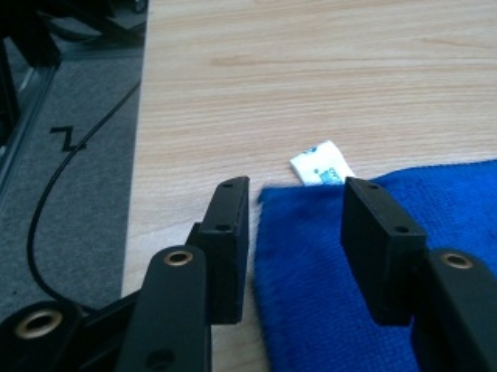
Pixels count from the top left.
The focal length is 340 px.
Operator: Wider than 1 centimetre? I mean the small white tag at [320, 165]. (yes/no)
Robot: yes
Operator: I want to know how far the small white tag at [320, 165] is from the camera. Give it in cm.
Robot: 14.2 centimetres from the camera.
